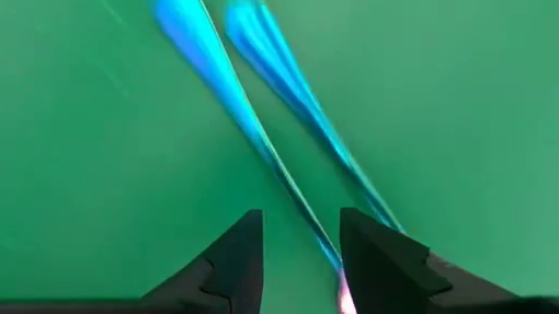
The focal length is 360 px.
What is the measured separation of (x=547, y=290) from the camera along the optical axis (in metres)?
0.15

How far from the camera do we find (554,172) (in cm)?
14.6

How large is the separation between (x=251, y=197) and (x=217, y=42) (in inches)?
2.34

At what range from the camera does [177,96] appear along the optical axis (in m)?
0.13

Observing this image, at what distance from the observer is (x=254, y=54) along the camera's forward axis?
0.13 meters

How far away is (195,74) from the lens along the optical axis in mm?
131

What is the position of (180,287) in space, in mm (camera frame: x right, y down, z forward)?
(-17, 22, 59)

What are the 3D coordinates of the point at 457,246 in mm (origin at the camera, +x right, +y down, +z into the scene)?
(71, 36, 144)

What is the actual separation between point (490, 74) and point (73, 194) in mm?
168

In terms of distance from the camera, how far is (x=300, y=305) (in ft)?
0.46

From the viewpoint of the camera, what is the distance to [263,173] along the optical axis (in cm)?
13.5

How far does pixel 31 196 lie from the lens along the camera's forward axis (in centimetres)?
12.8

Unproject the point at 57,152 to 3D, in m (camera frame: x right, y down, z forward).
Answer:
(-0.083, -0.002, 0.128)

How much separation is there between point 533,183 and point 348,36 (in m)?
0.10

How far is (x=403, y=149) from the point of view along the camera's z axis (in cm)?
14.0

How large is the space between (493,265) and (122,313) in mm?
154

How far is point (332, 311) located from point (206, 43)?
11.5 cm

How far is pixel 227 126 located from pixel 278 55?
0.108ft
